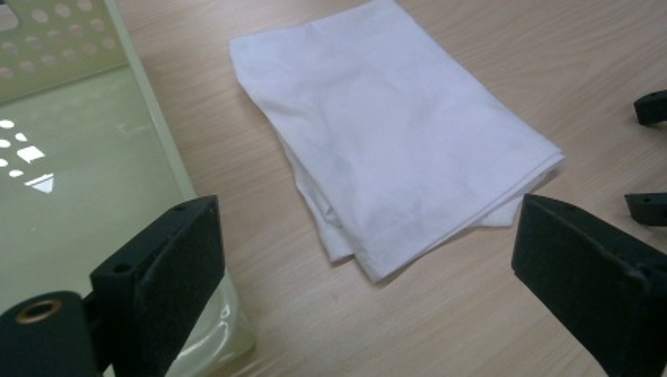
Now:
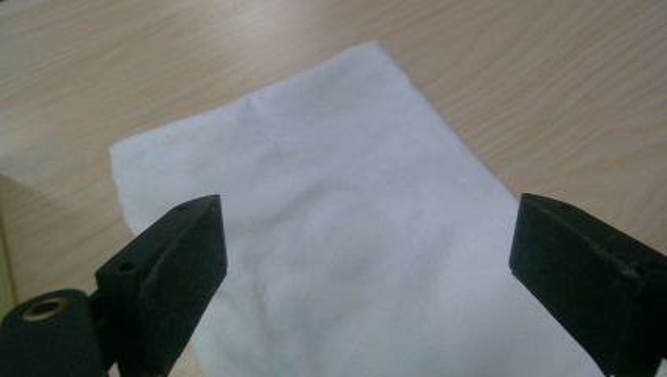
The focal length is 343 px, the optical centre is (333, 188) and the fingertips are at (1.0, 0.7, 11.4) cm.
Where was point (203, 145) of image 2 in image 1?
[285, 43]
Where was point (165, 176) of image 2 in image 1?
[263, 57]
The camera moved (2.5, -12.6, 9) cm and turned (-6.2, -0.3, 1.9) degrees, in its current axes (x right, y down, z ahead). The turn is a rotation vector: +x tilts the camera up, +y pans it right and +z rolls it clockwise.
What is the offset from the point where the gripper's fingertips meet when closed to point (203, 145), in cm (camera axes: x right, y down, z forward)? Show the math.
Match in image 1: (285, 43)
Lens distortion: small
With the camera's turn undone = (285, 43) rotated by (6.2, 0.3, -1.9) degrees = (279, -1)
Shift in y = -1 − 145 = -146 px
Pixels from centre = -1 − 188 = -189 px
Depth = (focal length × move down − pixels from centre × move ahead) ÷ shift = (343 × (-12.6) − (-189) × 9) ÷ (-146) = (-4321.8 − (-1701)) ÷ (-146) = -2620.8 ÷ (-146) = 18.0 cm
Right of the camera = (x − centre x) × depth ÷ focal length = (203 − 333) × 18.0 ÷ 343 = -6.8 cm
Down from the camera = (y − centre y) × depth ÷ focal length = (145 − 188) × 18.0 ÷ 343 = -2.3 cm
Offset = (right, down, depth) − fingertips = (-6.8, -2.3, 18.0) − (1.0, 0.7, 11.4) = (-7.8, -3.0, 6.6) cm
Is that point where the fingertips would close? no
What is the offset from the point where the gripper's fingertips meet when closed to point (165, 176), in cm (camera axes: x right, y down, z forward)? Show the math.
Match in image 1: (263, 57)
Lens distortion: small
With the camera's turn undone = (263, 57) rotated by (6.2, 0.3, -1.9) degrees = (256, 15)
Shift in y = 15 − 176 = -161 px
Pixels from centre = 15 − 188 = -173 px
Depth = (focal length × move down − pixels from centre × move ahead) ÷ shift = (343 × (-12.6) − (-173) × 9) ÷ (-161) = (-4321.8 − (-1557)) ÷ (-161) = -2764.8 ÷ (-161) = 17.2 cm
Right of the camera = (x − centre x) × depth ÷ focal length = (165 − 333) × 17.2 ÷ 343 = -8.4 cm
Down from the camera = (y − centre y) × depth ÷ focal length = (176 − 188) × 17.2 ÷ 343 = -0.6 cm
Offset = (right, down, depth) − fingertips = (-8.4, -0.6, 17.2) − (1.0, 0.7, 11.4) = (-9.4, -1.3, 5.8) cm
Is that point where the fingertips would close? no
